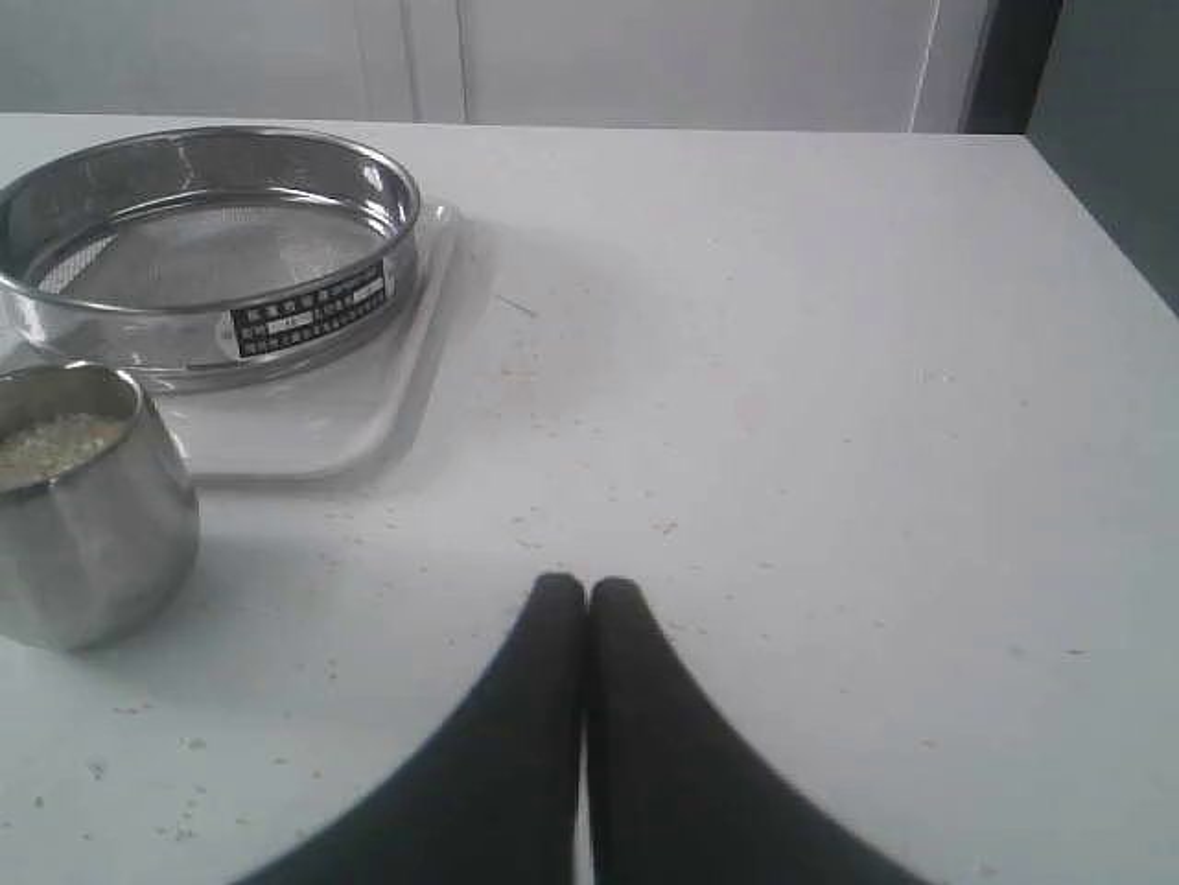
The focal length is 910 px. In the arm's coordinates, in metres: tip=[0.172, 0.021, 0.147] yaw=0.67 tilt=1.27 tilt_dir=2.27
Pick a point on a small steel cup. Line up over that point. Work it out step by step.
Small steel cup: pixel (81, 506)
Going straight down, the gripper lands: below the image
Gap right in the image ≈ -0.156 m
Gap up in the image ≈ 0.122 m
Image right, in the arm's axes = (cos(yaw), sin(yaw)) = (cos(0.67), sin(0.67)) = (0.784, 0.621)
Image up, in the arm's axes = (-sin(yaw), cos(yaw)) = (-0.621, 0.784)
Move = gap right × image right + gap up × image up = -0.156 × (0.784, 0.621) + 0.122 × (-0.621, 0.784) = (-0.198, -0.001) m
New position = tip + move = (0.172, 0.021) + (-0.198, -0.001) = (-0.026, 0.020) m
Distance to move = √((-0.198)² + (-0.001)²) = 0.198 m
Already lined up (within 0.02 m)? 0.198 ≥ 0.02, so no
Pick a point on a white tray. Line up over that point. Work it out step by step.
White tray: pixel (352, 415)
Going straight down, the gripper lands: below the image
Gap right in the image ≈ -0.114 m
Gap up in the image ≈ 0.249 m
Image right, in the arm's axes = (cos(yaw), sin(yaw)) = (cos(0.67), sin(0.67)) = (0.784, 0.621)
Image up, in the arm's axes = (-sin(yaw), cos(yaw)) = (-0.621, 0.784)
Move = gap right × image right + gap up × image up = -0.114 × (0.784, 0.621) + 0.249 × (-0.621, 0.784) = (-0.244, 0.124) m
New position = tip + move = (0.172, 0.021) + (-0.244, 0.124) = (-0.072, 0.145) m
Distance to move = √((-0.244)² + 0.124²) = 0.274 m
Already lined up (within 0.02 m)? 0.274 ≥ 0.02, so no
